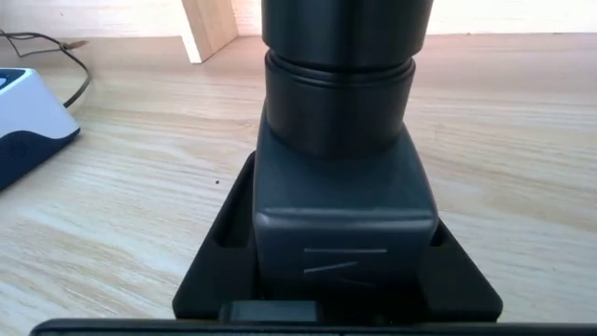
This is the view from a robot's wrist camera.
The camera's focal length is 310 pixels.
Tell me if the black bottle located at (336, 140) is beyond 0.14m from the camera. No.
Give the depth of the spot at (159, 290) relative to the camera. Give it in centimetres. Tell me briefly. The spot at (159, 290) sits 15.9cm from the camera.
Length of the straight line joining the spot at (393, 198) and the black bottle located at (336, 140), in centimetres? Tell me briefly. From the spot at (393, 198) to the black bottle located at (336, 140) it is 1.8cm.
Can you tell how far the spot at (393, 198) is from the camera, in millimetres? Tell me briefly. Looking through the camera, the spot at (393, 198) is about 65mm away.
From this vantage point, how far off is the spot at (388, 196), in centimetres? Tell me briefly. Looking through the camera, the spot at (388, 196) is about 6.6cm away.
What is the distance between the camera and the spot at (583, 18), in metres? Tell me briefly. From the lens, the spot at (583, 18) is about 0.307m away.
